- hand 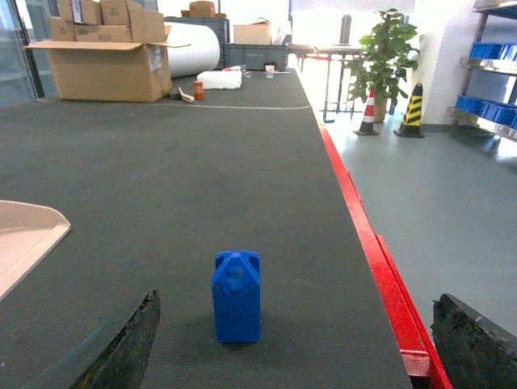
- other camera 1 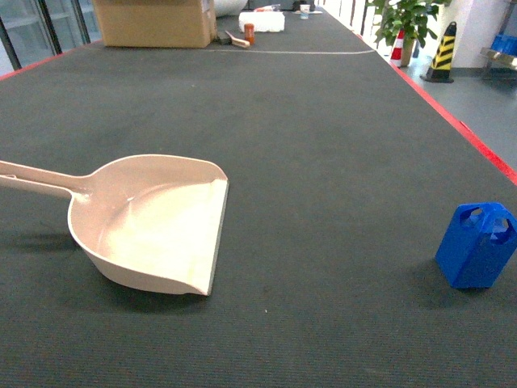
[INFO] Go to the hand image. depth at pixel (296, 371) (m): 0.303
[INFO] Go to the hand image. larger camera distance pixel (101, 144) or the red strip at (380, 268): pixel (101, 144)
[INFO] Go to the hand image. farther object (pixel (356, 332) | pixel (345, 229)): pixel (345, 229)
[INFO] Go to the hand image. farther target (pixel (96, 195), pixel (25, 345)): pixel (96, 195)
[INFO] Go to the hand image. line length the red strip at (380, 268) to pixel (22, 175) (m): 0.799
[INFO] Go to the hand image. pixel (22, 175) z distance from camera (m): 0.746
